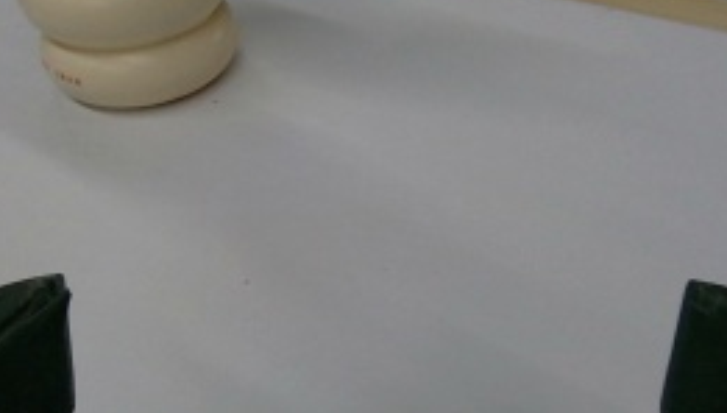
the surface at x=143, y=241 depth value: 235 mm
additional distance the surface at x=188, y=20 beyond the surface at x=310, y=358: 87 mm
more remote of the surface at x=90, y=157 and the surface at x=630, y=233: the surface at x=90, y=157
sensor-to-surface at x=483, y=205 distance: 250 mm
